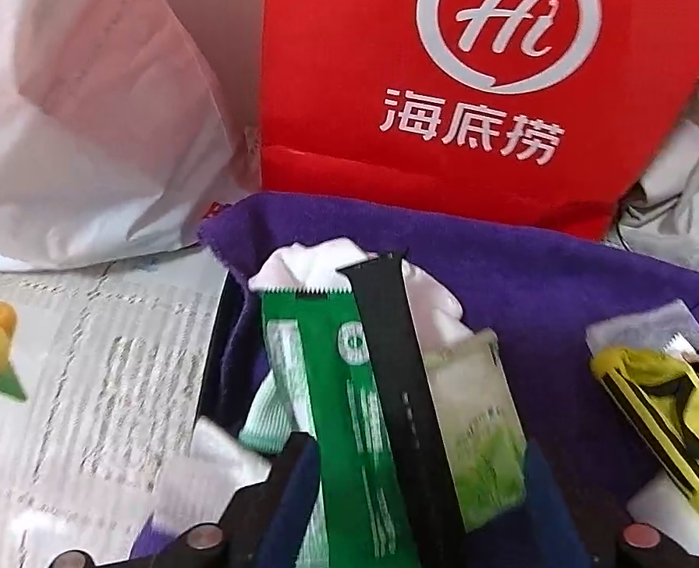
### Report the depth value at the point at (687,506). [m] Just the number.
0.169

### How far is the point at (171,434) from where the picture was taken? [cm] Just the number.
20.9

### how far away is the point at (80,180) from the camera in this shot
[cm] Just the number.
19.6

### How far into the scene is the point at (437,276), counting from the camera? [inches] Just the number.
10.7

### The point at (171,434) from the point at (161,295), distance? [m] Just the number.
0.082

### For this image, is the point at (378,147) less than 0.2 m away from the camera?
No.

